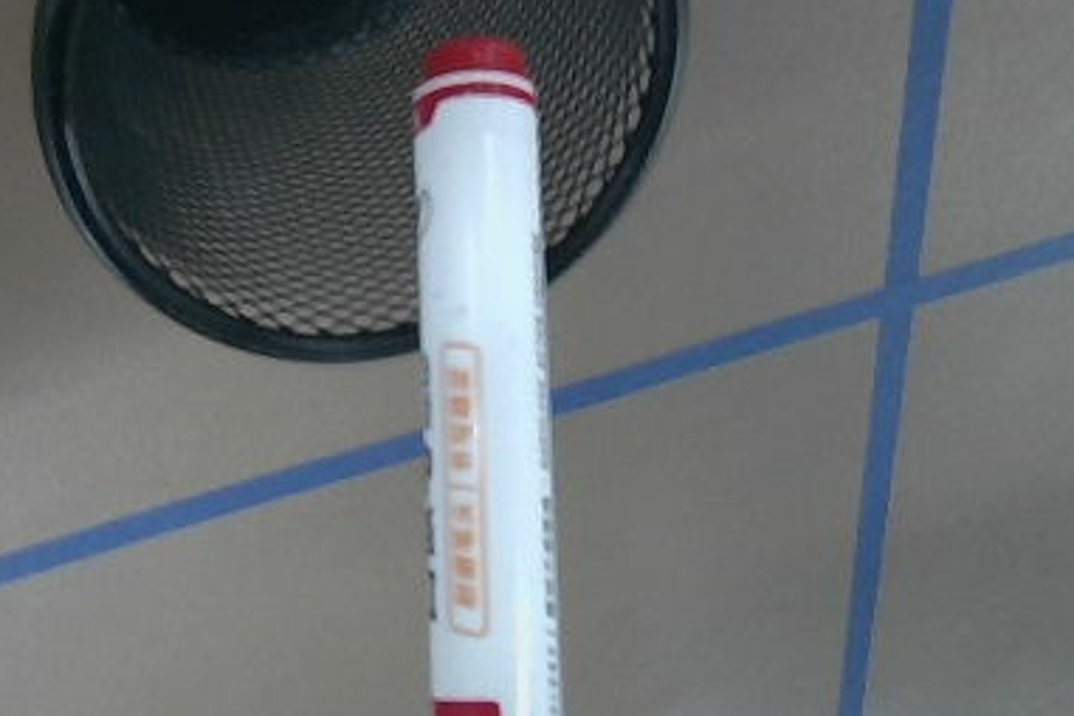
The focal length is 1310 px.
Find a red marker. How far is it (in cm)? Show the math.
Location: (497, 655)
Endpoints: (433, 554), (551, 550)
Apparent size = √((551 − 433)² + (554 − 550)²) = 118 px
Actual size ≈ 1.3 cm
Distance = focal length × actual size / apparent size = 1310 × 1.3 / 118 = 14.4 cm
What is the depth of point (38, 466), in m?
0.346
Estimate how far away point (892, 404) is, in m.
0.408
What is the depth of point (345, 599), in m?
0.404
